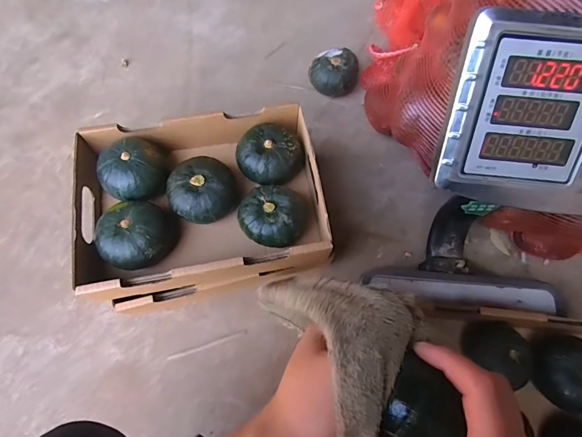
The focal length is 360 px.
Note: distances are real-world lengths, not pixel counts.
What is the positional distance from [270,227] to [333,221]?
8.94 inches

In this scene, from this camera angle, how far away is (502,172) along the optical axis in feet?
1.11

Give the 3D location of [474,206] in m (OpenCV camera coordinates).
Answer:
(0.251, -0.016, 0.496)

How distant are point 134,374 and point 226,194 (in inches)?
13.01

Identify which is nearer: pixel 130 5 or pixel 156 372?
pixel 156 372

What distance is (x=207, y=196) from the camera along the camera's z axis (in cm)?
45.9

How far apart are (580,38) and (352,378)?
31.9cm

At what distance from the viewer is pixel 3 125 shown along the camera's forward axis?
71.6 centimetres

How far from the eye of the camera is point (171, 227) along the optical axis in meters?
0.47

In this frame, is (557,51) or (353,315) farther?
(557,51)

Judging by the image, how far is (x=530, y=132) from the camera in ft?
1.06

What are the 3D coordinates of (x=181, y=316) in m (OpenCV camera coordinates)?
(-0.177, 0.158, 0.587)

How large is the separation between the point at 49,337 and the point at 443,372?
610 millimetres

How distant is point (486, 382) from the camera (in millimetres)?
199

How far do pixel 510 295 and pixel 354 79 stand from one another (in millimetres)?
464

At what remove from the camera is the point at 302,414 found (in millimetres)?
214

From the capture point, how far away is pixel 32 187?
668 millimetres

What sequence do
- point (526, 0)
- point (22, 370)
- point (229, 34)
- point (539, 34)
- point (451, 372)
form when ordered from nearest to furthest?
point (451, 372), point (539, 34), point (526, 0), point (22, 370), point (229, 34)

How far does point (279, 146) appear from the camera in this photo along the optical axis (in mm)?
491

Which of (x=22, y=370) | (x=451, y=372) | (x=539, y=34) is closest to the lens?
(x=451, y=372)

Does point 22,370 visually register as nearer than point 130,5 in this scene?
Yes

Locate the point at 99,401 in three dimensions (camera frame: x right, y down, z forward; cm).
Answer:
(-28.4, 27.2, 54.0)

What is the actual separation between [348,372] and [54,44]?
3.018 ft
